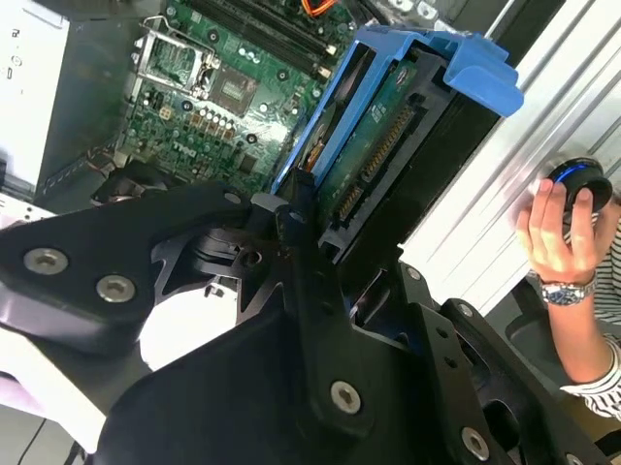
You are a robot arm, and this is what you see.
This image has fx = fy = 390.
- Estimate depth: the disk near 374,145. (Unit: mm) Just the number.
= 119
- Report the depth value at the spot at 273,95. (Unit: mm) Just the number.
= 397
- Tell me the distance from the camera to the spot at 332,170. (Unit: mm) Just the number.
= 148
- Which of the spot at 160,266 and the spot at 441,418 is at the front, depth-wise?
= spot at 441,418
